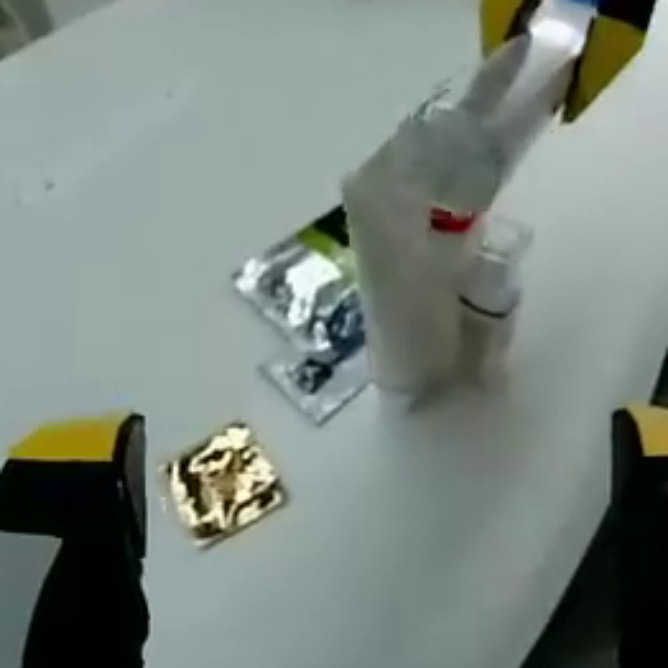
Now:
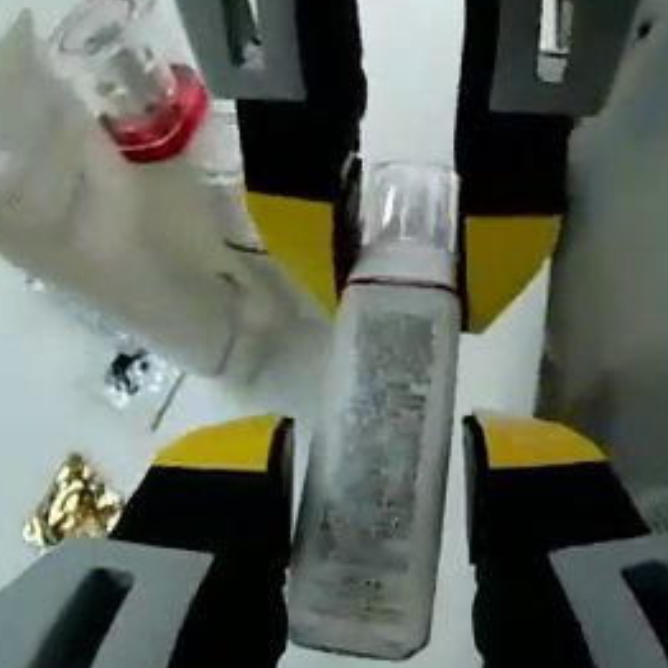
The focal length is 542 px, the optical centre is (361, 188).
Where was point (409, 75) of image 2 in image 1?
[584, 222]
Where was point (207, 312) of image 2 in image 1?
[423, 343]
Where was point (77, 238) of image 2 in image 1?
[400, 257]
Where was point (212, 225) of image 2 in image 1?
[458, 283]
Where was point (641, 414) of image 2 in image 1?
out of view
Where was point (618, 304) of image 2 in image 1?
out of view
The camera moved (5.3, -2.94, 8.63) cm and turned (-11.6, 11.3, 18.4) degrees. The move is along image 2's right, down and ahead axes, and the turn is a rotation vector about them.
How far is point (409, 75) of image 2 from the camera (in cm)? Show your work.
Match in image 1: (584, 222)
Lens distortion: too large to triangulate
Depth by eye ~ 34.8 cm
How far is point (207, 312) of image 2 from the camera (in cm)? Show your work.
Match in image 1: (423, 343)
Lens distortion: too large to triangulate
Depth by eye ~ 20.3 cm
